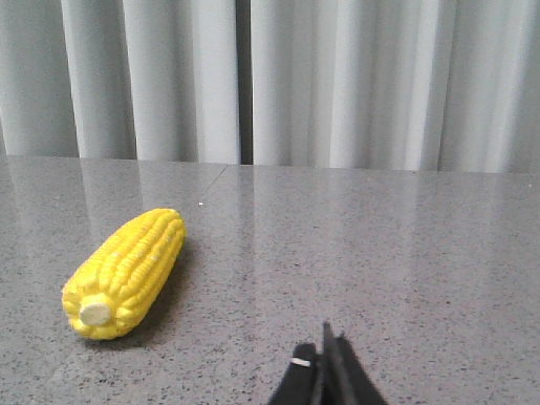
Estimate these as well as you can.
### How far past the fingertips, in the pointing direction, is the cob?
Moving straight along its axis, the tool tip reaches the level of the cob after 17 centimetres.

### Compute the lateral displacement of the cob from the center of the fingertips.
Lining my fingers up with the cob takes a sideways move of 12 centimetres to the left.

